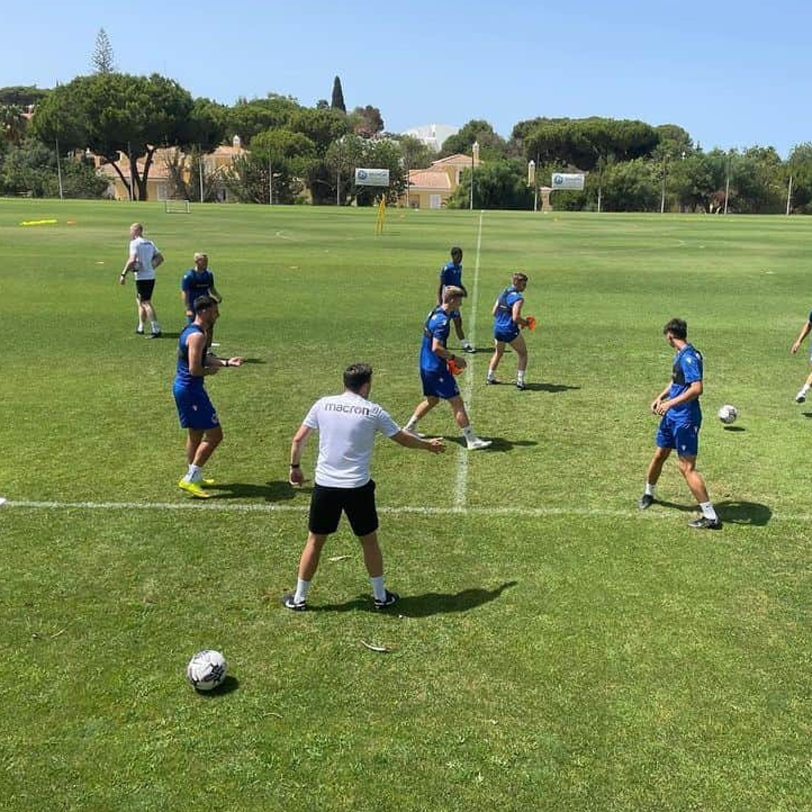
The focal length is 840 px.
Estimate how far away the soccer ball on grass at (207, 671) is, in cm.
576.2
